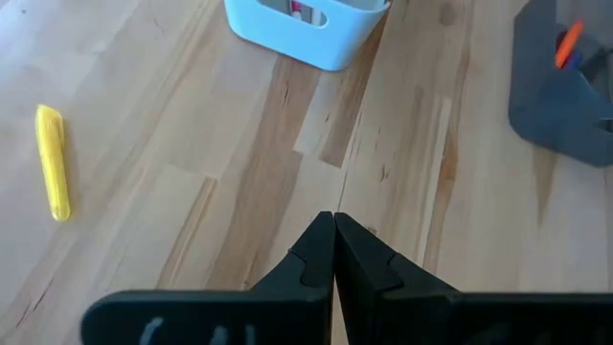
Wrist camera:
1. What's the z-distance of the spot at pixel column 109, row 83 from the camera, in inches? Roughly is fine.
10
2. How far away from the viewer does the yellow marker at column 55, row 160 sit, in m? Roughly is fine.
0.22
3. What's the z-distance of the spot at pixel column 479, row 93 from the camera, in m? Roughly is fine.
0.32
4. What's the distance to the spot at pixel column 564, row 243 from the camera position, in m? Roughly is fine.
0.28
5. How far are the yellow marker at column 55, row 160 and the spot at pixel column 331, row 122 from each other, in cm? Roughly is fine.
21
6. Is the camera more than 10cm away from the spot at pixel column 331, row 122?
yes
